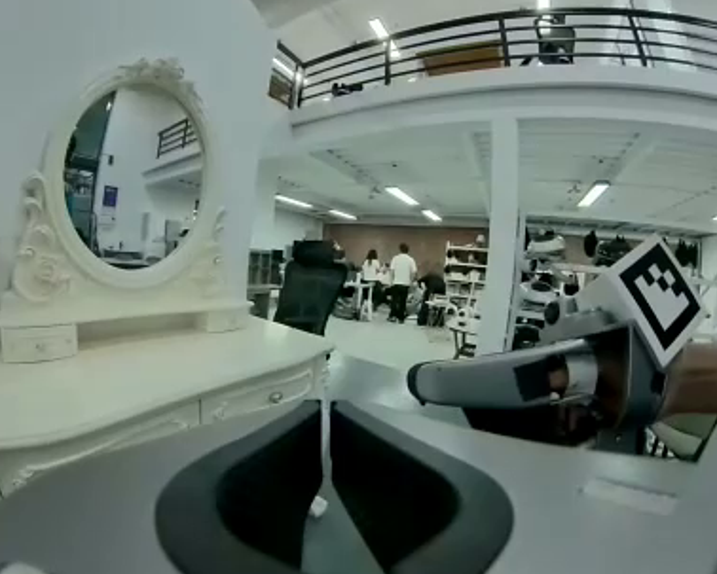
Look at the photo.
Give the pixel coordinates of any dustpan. I don't see any dustpan in this image.
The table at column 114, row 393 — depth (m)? 0.40 m
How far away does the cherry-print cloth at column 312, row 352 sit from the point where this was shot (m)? This image doesn't seem to have a cherry-print cloth in it.
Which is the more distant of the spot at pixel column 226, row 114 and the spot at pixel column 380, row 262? The spot at pixel column 380, row 262
